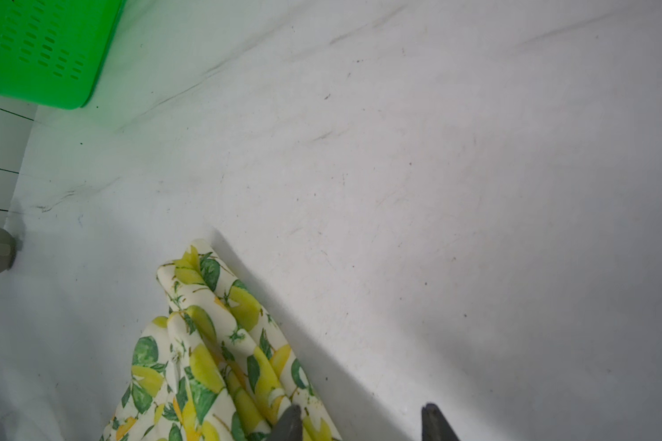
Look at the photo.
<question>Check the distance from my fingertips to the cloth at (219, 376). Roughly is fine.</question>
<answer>About 0.08 meters</answer>
